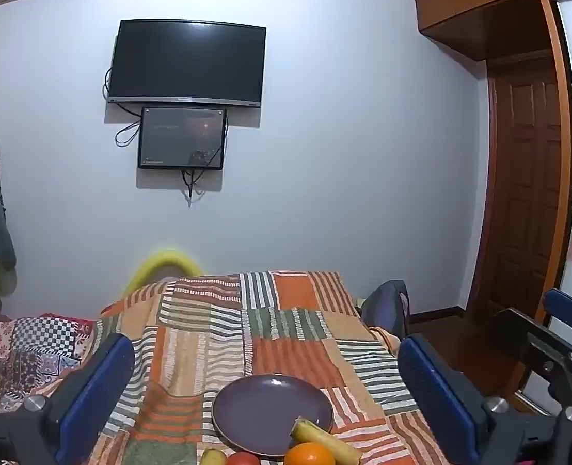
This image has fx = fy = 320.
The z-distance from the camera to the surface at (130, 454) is 0.32 m.
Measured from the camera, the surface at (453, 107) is 1.90 m away.
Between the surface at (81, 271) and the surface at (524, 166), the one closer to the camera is the surface at (81, 271).
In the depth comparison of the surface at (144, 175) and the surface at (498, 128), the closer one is the surface at (144, 175).
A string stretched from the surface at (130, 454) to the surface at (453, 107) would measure 2.43 m.
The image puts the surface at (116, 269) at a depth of 1.41 m.
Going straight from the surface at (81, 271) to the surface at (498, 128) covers 2.82 m.
